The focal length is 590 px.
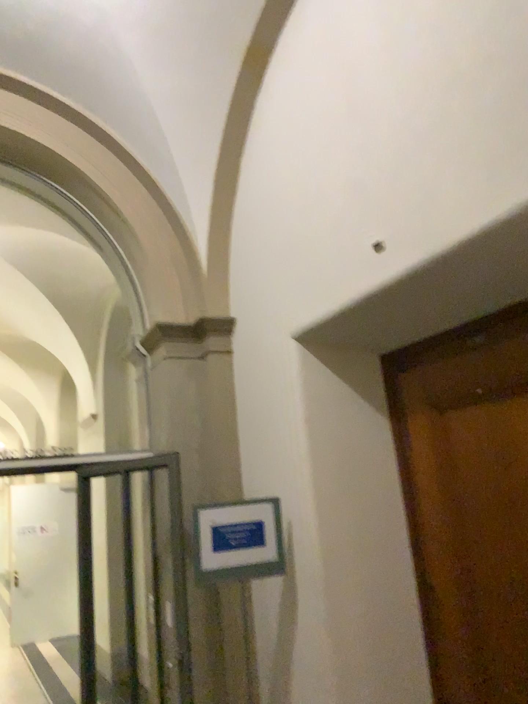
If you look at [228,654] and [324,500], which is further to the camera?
[228,654]

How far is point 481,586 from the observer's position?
2736mm

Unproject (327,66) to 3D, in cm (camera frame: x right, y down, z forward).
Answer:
(35, -149, 313)

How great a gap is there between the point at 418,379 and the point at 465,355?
36 cm

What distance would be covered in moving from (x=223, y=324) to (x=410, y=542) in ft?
5.96

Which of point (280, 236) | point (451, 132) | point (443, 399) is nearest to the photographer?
point (451, 132)

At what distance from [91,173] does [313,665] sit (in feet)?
11.1

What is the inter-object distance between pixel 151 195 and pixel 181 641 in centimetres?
298

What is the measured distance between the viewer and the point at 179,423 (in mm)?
4031

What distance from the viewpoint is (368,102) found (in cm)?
279

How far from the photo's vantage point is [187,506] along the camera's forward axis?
3.90 m

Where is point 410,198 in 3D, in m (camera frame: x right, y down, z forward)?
(0.63, -0.63, 2.51)

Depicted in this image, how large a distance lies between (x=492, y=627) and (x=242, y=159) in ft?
10.2

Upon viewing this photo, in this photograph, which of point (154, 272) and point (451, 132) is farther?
point (154, 272)

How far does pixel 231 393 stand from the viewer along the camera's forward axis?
399 centimetres

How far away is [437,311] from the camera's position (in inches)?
107

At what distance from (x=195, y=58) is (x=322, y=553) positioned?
2.94m

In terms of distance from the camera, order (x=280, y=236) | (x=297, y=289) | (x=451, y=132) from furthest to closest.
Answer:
1. (x=280, y=236)
2. (x=297, y=289)
3. (x=451, y=132)

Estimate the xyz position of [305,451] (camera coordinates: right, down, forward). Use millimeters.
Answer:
(231, 580, 3188)

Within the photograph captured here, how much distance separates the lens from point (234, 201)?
4074 millimetres

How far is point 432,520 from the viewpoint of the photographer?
3012mm

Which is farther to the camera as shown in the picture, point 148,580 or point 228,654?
point 148,580

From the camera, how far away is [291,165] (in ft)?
11.4
